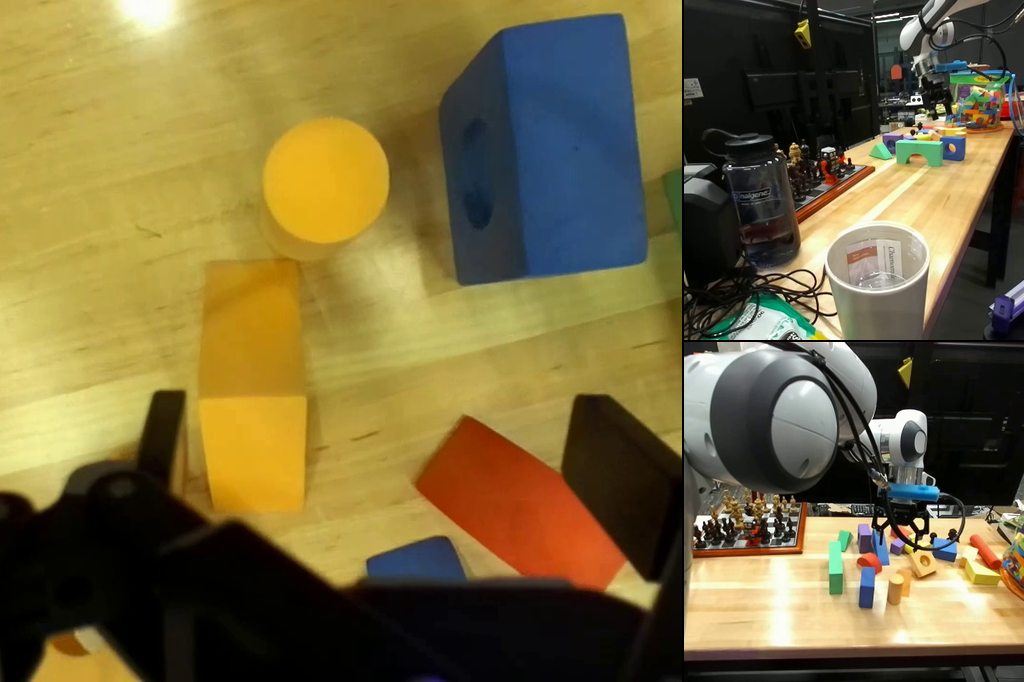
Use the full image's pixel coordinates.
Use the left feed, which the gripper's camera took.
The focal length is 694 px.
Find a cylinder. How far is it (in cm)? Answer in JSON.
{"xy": [327, 185], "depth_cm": 20.8}
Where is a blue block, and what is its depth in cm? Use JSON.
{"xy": [578, 153], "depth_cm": 20.5}
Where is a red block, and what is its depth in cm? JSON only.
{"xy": [512, 503], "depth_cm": 24.7}
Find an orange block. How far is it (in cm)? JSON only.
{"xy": [254, 418], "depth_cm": 24.1}
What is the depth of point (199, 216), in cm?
28.4
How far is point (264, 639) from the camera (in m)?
0.08
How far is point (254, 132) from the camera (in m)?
0.28
